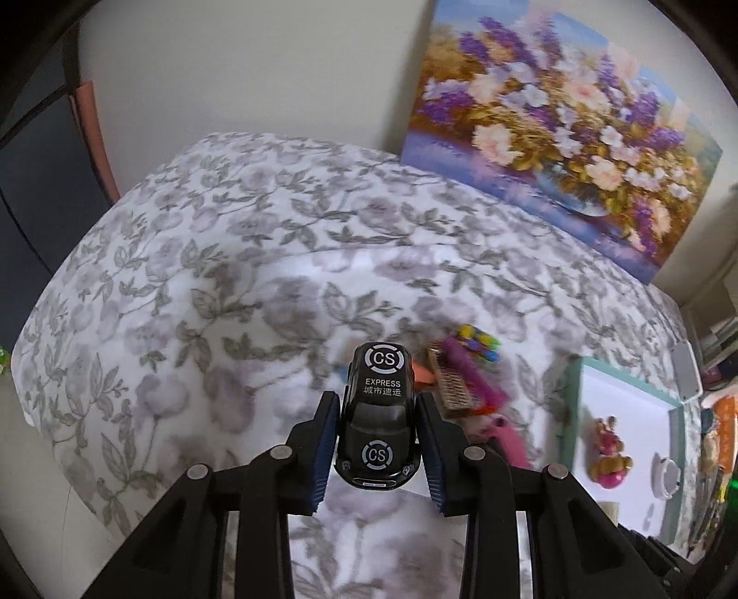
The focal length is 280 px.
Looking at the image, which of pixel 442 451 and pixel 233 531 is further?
pixel 233 531

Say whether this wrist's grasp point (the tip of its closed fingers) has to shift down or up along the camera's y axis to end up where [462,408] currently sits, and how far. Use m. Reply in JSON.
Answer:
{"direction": "down", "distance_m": 0.028}

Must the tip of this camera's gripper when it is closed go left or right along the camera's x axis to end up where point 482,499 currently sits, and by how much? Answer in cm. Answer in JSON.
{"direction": "right", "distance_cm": 2.7}

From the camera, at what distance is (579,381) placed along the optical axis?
23.3 cm

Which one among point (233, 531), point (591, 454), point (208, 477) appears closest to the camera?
point (208, 477)

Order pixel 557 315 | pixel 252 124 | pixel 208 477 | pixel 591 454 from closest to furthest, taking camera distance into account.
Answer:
pixel 208 477 < pixel 591 454 < pixel 557 315 < pixel 252 124

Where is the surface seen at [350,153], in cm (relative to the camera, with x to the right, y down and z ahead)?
(-4.2, -30.9, 44.5)

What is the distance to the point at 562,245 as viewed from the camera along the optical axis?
1.261 feet

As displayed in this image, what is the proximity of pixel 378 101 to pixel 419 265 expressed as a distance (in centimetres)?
36.5

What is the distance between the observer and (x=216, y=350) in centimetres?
23.7

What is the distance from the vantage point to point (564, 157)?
324 millimetres

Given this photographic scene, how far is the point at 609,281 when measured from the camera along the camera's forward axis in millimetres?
364

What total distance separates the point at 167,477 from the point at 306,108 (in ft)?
2.093

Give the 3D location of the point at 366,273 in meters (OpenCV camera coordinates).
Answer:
(-0.007, -0.054, 0.303)

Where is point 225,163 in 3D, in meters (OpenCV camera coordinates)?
(-0.273, -0.296, 0.408)

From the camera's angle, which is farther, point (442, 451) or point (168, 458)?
point (168, 458)

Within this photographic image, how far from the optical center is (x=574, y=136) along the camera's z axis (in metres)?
0.290

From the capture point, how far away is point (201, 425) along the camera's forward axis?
0.657 feet

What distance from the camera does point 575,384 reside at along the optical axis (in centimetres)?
23.9

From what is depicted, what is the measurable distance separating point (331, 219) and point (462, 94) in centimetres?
29.7

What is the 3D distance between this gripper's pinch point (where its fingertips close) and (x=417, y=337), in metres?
0.147

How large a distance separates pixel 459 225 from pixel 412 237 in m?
0.082

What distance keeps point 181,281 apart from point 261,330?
0.130 m

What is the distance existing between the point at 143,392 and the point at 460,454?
0.281m

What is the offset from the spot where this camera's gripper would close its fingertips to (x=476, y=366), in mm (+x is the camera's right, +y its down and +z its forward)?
(86, 1, 94)

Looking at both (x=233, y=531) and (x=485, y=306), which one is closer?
(x=233, y=531)

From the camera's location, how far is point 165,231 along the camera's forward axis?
12.19 inches
